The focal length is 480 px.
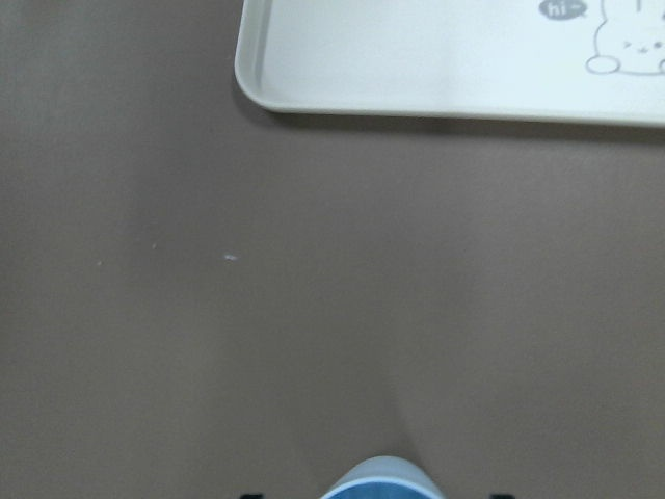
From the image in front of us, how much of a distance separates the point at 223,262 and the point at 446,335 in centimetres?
14.1

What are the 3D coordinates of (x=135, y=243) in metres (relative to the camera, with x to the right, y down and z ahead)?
(-0.128, -0.003, 0.310)

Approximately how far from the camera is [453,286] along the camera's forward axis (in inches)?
10.96

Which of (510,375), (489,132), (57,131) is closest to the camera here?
(510,375)

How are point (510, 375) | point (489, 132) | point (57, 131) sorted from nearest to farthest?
point (510, 375)
point (489, 132)
point (57, 131)

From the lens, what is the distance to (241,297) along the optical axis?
294 mm

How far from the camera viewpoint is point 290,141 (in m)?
0.308

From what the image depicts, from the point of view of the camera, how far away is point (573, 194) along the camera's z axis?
0.279m

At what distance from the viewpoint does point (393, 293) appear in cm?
28.2

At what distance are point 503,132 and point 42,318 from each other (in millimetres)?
313

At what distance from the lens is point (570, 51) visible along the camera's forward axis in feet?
0.960

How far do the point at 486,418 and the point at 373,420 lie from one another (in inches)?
2.44

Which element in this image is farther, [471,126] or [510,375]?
[471,126]

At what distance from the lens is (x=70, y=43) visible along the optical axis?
0.345 m

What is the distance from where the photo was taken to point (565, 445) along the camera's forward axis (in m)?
0.256

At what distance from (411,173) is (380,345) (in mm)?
106

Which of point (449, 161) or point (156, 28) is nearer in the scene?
point (449, 161)

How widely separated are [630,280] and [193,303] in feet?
0.832

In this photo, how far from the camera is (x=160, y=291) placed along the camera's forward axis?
30.2 centimetres

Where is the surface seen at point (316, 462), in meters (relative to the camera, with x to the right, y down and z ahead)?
(-0.010, 0.121, 0.271)

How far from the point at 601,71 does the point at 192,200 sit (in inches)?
10.37

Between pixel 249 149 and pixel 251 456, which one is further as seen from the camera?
pixel 249 149

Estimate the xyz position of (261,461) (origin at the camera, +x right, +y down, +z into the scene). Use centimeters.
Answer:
(-4.1, 12.2, 27.5)
